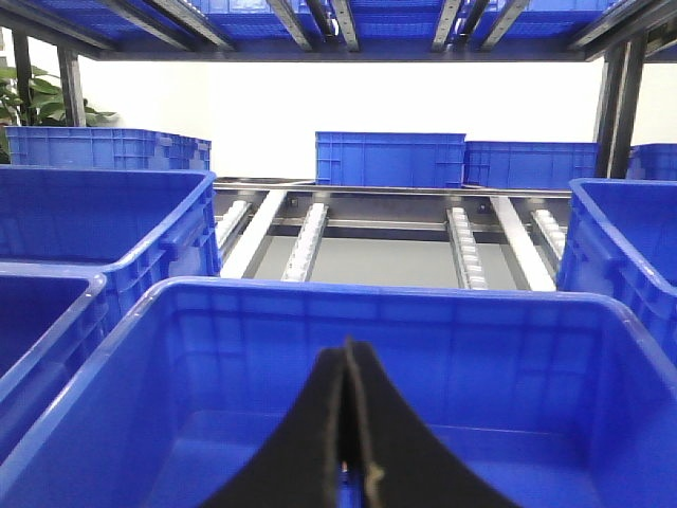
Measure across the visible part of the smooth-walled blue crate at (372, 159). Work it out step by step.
Real span ≈ 39.3 cm
Opposite edges: (316, 158), (462, 160)
Span in pixels = √((462 − 316)² + (160 − 158)²) = 146 px
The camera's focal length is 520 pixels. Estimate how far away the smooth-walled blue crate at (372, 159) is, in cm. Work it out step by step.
Distance from the camera = focal length × real span ÷ span in pixels = 520 × 39.3 ÷ 146 = 140.0 cm
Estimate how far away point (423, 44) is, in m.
1.80
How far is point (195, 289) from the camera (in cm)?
48.9
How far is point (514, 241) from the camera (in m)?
0.88
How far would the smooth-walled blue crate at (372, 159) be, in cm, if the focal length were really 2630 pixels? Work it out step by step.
Distance from the camera = focal length × real span ÷ span in pixels = 2630 × 39.3 ÷ 146 = 707.9 cm
